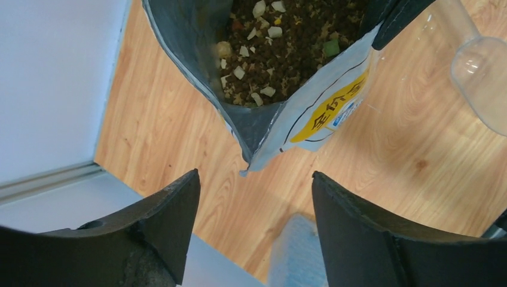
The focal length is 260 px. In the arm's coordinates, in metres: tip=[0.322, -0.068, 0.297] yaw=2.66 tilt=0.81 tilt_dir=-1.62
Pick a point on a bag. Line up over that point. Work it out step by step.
Bag: at (271, 128)
Where the gripper would land: (329, 129)
Error right in the image ≈ 0.009 m (measured parallel to the ground, though from here the point appears left of the landing spot)
Error up in the image ≈ 0.028 m
Image right, in the arm's axes = (cos(yaw), sin(yaw)) = (cos(2.66), sin(2.66)) = (-0.886, 0.463)
Image up, in the arm's axes = (-sin(yaw), cos(yaw)) = (-0.463, -0.886)
Move = error right × image right + error up × image up = 0.009 × (-0.886, 0.463) + 0.028 × (-0.463, -0.886) = (-0.021, -0.021) m
Target = tip + move = (0.322, -0.068) + (-0.021, -0.021) = (0.301, -0.089) m
Length of the move = √((-0.021)² + (-0.021)²) = 0.030 m
Lined up to begin with (within 0.02 m)? 0.030 ≥ 0.02, so no
